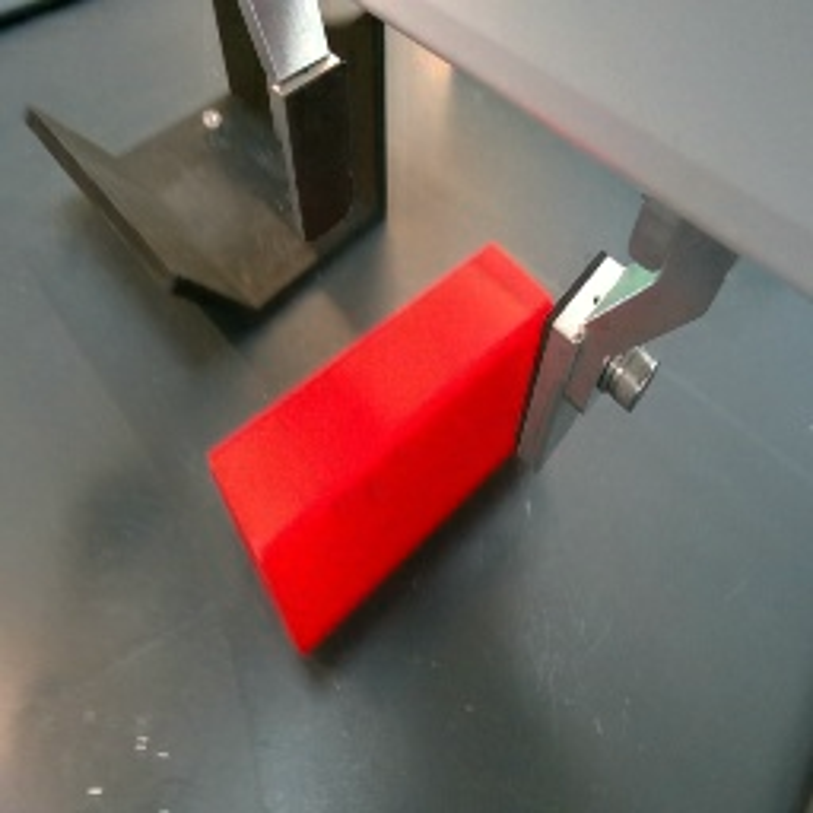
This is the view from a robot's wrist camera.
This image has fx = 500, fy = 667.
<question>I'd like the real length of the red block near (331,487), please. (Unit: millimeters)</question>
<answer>~99 mm</answer>
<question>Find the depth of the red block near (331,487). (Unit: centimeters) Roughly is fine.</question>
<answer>~12 cm</answer>
